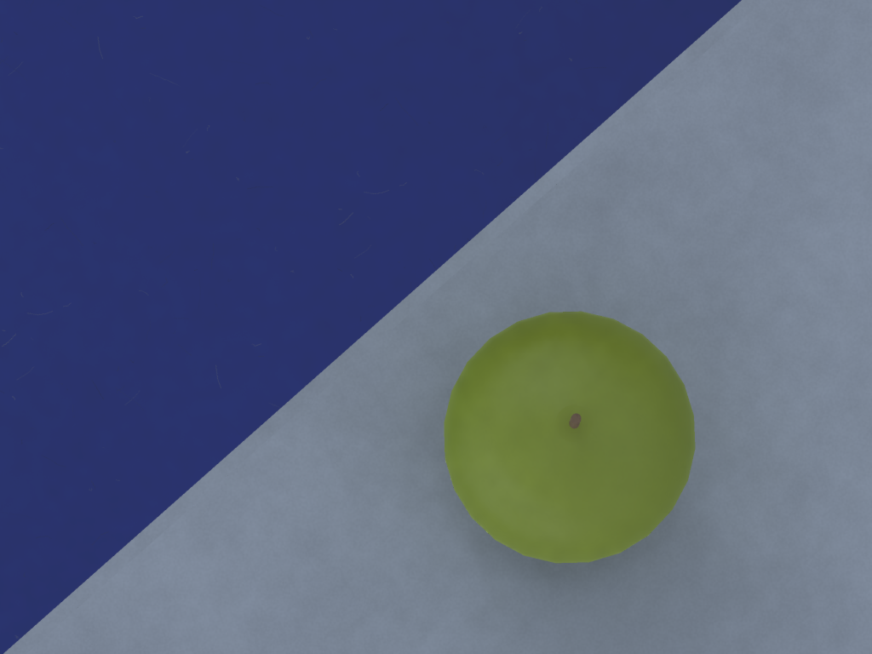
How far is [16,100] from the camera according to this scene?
1.437m

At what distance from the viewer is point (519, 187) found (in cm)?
143.1

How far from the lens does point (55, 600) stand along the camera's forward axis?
1.401m

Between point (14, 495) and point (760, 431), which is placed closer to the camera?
point (760, 431)

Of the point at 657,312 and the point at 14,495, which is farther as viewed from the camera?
the point at 14,495

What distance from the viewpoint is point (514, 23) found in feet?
4.733

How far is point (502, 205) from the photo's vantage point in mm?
1429

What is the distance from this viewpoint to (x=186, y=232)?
1.427 metres

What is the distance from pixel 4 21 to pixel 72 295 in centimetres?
13.7

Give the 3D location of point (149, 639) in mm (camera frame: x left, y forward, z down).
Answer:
(75, 787, 82)

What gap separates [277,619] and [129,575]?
0.133 ft

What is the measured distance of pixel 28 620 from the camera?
1.400m

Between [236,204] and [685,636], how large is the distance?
67.6 cm

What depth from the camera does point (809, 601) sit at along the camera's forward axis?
2.588 feet

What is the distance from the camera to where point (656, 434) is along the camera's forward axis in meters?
0.742

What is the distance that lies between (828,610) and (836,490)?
0.032 metres

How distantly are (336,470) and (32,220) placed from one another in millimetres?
661

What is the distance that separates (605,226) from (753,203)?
0.132ft

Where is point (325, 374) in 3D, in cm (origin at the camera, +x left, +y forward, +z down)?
(2.9, 79.8, 1.3)

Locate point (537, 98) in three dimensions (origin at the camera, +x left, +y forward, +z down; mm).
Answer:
(-49, 1437, -109)
